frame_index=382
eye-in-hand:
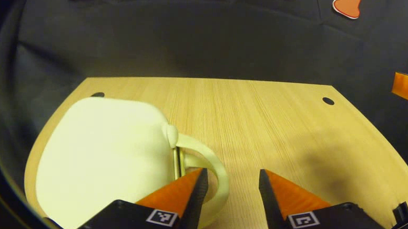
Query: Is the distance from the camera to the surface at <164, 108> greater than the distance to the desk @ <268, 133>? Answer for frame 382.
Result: Yes
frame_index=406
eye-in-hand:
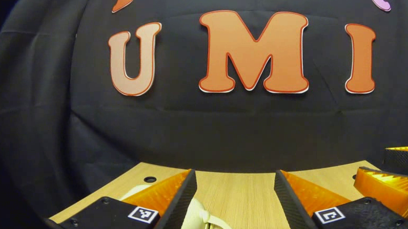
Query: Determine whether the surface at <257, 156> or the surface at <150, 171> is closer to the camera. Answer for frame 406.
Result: surface at <257, 156>
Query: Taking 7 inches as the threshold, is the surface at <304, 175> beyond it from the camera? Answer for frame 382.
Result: Yes
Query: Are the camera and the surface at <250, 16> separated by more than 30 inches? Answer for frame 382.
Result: No
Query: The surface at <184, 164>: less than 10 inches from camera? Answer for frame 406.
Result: No
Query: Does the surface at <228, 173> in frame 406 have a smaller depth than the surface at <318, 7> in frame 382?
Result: No
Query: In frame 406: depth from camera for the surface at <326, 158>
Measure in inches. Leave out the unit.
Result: 21.5
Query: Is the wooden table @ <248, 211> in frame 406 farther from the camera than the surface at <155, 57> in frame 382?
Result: No
